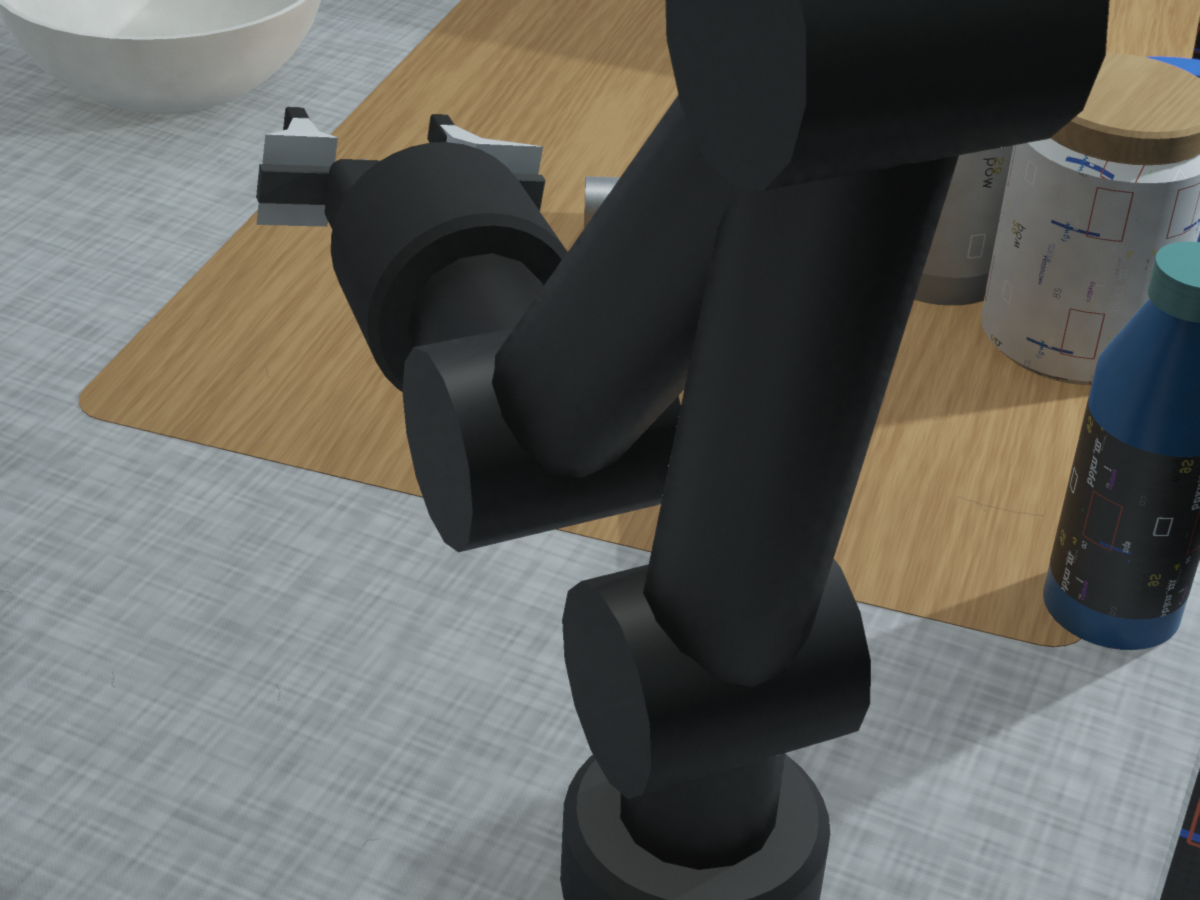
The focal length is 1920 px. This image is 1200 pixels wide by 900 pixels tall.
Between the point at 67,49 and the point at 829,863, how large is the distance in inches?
22.41

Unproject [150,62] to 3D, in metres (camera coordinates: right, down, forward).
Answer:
(-0.219, -0.189, 0.934)

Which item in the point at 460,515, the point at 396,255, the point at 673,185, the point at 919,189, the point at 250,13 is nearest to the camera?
the point at 919,189

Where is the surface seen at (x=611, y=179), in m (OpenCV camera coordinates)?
(0.005, -0.128, 0.908)

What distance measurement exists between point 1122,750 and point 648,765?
0.726 ft

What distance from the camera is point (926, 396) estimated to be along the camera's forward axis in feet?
2.692

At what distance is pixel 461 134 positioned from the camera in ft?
2.467

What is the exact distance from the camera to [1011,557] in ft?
2.414

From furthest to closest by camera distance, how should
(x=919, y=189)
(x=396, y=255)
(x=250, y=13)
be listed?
(x=250, y=13) → (x=396, y=255) → (x=919, y=189)

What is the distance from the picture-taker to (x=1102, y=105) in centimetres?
77.6

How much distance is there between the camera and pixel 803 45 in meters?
0.350

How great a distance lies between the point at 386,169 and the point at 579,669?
0.201m

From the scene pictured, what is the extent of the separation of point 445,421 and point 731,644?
111mm

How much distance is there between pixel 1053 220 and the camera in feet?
2.591

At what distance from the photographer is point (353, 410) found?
795 millimetres

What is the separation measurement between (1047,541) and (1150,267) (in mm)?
132

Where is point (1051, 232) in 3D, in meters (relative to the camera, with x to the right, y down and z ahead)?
(0.187, -0.090, 0.793)

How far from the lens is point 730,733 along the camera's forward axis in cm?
51.5

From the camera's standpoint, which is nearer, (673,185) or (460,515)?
(673,185)

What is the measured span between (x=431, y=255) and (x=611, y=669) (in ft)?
0.538

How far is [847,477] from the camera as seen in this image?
464 millimetres

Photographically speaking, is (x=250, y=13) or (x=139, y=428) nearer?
(x=139, y=428)
